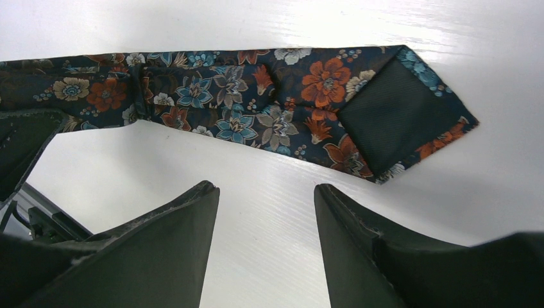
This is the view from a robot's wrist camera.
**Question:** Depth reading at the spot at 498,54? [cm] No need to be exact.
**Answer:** 13

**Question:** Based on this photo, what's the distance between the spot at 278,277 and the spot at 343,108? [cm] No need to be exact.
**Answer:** 15

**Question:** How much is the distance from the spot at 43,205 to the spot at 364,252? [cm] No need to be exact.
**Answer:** 56

